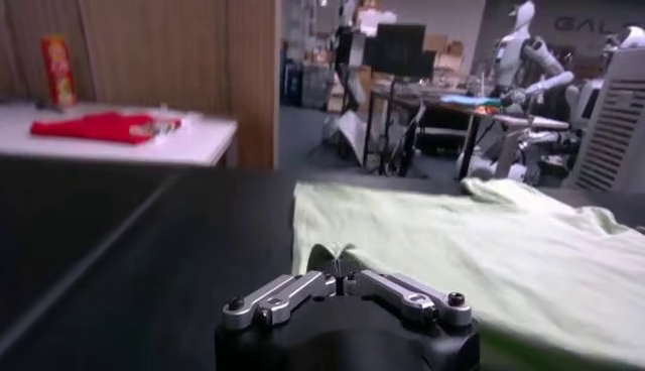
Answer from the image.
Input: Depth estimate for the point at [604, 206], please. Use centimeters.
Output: 63.0 centimeters
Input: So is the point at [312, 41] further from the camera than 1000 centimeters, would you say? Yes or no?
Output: no
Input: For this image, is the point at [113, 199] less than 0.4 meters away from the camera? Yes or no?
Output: no
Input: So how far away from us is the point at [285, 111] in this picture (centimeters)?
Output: 569.4 centimeters
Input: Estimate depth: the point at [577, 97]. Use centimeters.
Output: 184.5 centimeters
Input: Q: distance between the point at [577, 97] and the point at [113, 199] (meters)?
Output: 2.273 meters
